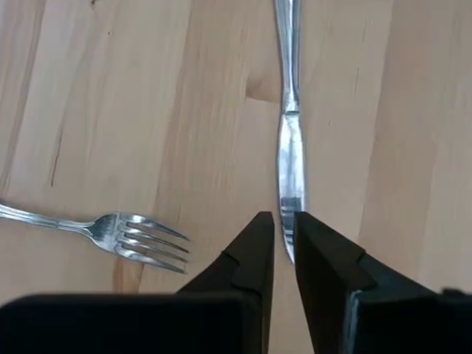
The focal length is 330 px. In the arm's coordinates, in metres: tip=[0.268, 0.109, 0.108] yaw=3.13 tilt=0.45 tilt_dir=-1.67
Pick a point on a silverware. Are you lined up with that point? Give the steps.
Silverware: pixel (291, 201)
Where the gripper would land: (261, 218)
Error right in the image ~ 0.021 m
Error up in the image ~ 0.012 m
Image right, in the arm's axes = (cos(yaw), sin(yaw)) = (cos(3.13), sin(3.13)) = (-1.000, 0.012)
Image up, in the arm's axes = (-sin(yaw), cos(yaw)) = (-0.012, -1.000)
Move = error right * image right + error up * image up = 0.021 * (-1.000, 0.012) + 0.012 * (-0.012, -1.000) = (-0.021, -0.012) m
New position = tip + move = (0.268, 0.109) + (-0.021, -0.012) = (0.247, 0.097) m
Distance to move = sqrt((-0.021)**2 + (-0.012)**2) = 0.024 m
Lined up (within 0.02 m)? 0.024 >= 0.02, so no
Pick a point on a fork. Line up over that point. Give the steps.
Fork: pixel (119, 231)
Where the gripper would land: (261, 218)
Error right in the image ~ -0.092 m
Error up in the image ~ -0.008 m
Image right, in the arm's axes = (cos(yaw), sin(yaw)) = (cos(3.13), sin(3.13)) = (-1.000, 0.012)
Image up, in the arm's axes = (-sin(yaw), cos(yaw)) = (-0.012, -1.000)
Move = error right * image right + error up * image up = -0.092 * (-1.000, 0.012) + (-0.008) * (-0.012, -1.000) = (0.092, 0.007) m
New position = tip + move = (0.268, 0.109) + (0.092, 0.007) = (0.360, 0.116) m
Distance to move = sqrt(0.092**2 + 0.007**2) = 0.092 m
Lined up before moving (within 0.02 m)? 0.092 >= 0.02, so no
